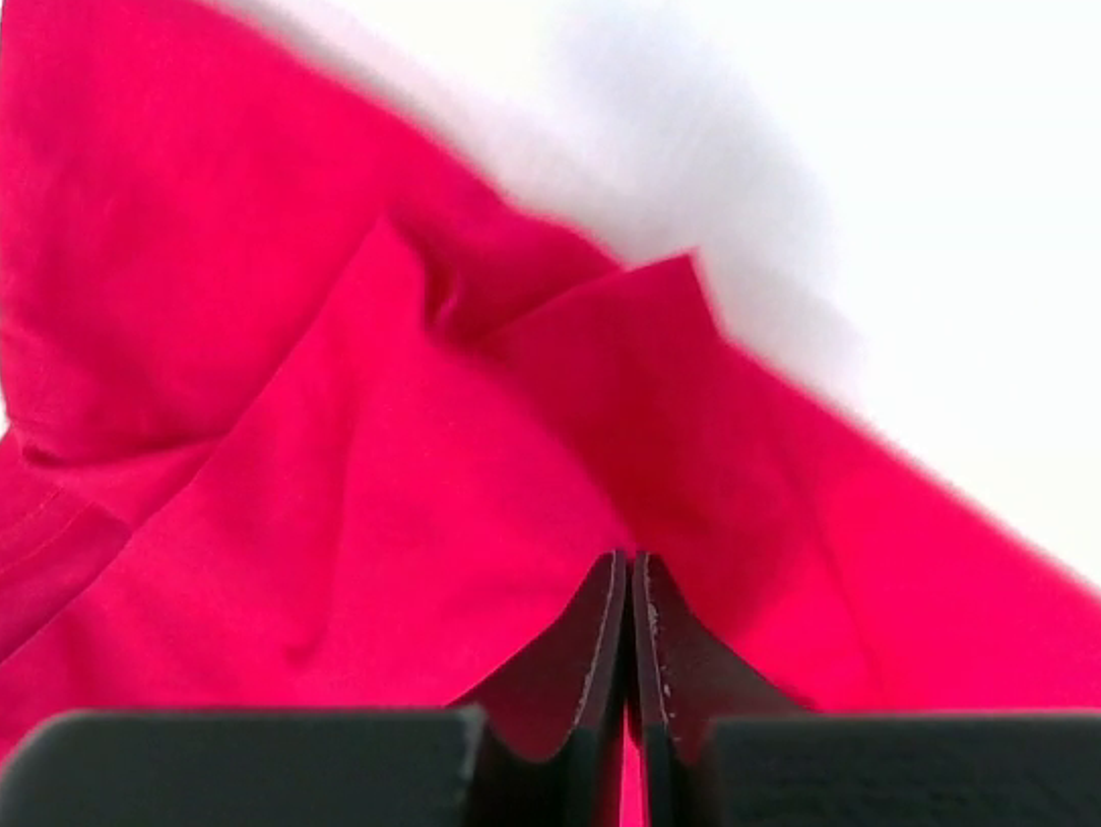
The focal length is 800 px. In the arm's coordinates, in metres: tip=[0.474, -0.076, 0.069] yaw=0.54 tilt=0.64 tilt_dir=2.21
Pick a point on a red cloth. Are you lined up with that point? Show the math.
Red cloth: pixel (344, 409)
Where the gripper would land if it went straight down: (648, 499)
Offset right in the picture ≈ -0.072 m
Offset up in the picture ≈ 0.022 m
Picture right, in the arm's axes = (cos(yaw), sin(yaw)) = (cos(0.54), sin(0.54)) = (0.858, 0.514)
Picture up, in the arm's axes = (-sin(yaw), cos(yaw)) = (-0.514, 0.858)
Move = offset right × picture right + offset up × picture up = -0.072 × (0.858, 0.514) + 0.022 × (-0.514, 0.858) = (-0.073, -0.018) m
Goal = tip + move = (0.474, -0.076) + (-0.073, -0.018) = (0.401, -0.094) m
Length of the move = √((-0.073)² + (-0.018)²) = 0.075 m
Lined up (within 0.02 m)? 0.075 ≥ 0.02, so no
